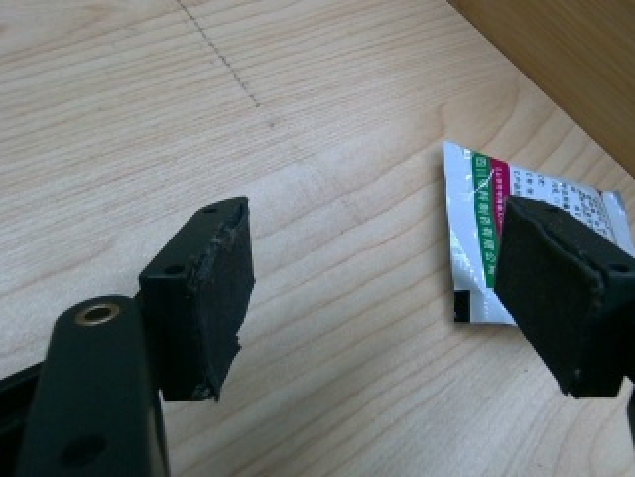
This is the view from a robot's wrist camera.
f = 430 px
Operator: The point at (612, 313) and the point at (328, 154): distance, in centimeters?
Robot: 10.5 centimeters
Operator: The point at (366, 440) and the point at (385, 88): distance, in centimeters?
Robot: 13.1 centimeters
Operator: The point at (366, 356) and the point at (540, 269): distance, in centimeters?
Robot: 5.6 centimeters
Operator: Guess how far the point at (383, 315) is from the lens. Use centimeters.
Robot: 12.8 centimeters
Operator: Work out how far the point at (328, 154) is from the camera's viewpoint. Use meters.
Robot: 0.153 meters
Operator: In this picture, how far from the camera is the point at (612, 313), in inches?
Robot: 2.7 inches
